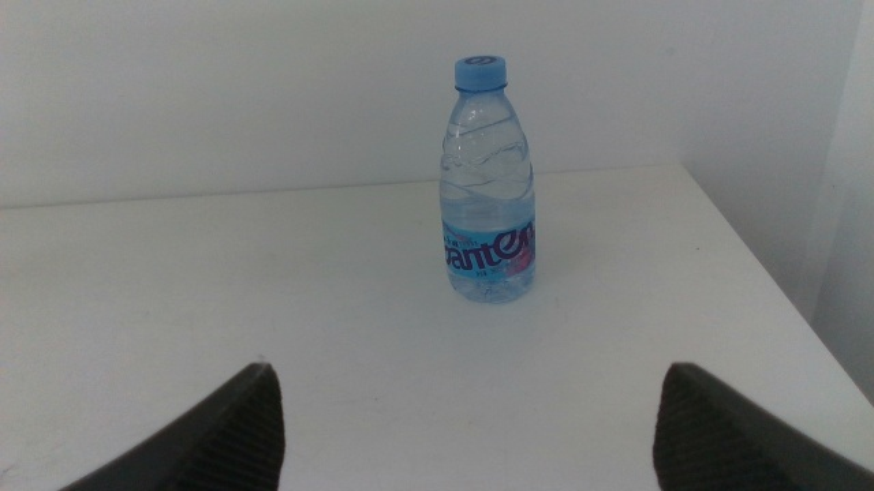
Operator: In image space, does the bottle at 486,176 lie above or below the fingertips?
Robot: In the picture, the bottle at 486,176 is above the fingertips.
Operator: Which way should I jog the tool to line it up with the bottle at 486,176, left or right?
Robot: Right, that's it.
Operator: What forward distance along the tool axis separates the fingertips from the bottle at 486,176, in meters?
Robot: About 0.282 meters along the axis.
